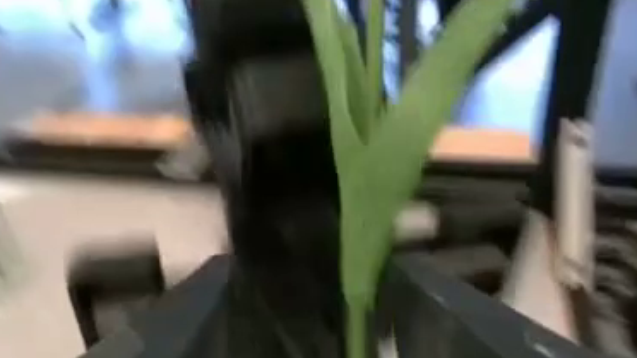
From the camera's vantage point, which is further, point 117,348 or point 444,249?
point 444,249

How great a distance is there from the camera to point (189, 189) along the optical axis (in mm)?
707

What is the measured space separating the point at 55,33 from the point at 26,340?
14.976 ft

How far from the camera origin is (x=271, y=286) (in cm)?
20.6

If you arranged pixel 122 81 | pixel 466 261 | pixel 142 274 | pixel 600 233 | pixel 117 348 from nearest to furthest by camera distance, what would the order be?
pixel 117 348 < pixel 142 274 < pixel 466 261 < pixel 600 233 < pixel 122 81

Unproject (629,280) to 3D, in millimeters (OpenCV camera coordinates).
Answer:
(321, 106, 610)

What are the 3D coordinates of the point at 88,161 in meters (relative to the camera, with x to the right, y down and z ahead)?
(-0.329, -0.025, 0.761)

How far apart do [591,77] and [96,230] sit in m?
0.541

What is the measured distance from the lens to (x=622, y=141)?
237.8 centimetres

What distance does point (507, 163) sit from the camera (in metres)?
0.657

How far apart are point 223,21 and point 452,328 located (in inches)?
7.03

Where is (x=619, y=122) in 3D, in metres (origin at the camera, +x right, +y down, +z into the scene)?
(1.274, -0.241, 2.509)

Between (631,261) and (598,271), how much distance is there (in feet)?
0.104

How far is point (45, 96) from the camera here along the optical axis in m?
3.286

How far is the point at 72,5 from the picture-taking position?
4.781m

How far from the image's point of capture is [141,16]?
184.88 inches

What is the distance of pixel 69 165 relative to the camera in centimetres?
75.7

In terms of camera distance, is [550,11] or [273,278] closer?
[273,278]

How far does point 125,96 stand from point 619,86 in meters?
2.640

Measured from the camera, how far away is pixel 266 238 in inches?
8.60

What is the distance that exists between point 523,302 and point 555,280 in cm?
4.5

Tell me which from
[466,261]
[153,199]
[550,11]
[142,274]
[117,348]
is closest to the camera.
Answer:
[117,348]

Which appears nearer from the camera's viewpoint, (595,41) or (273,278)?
(273,278)
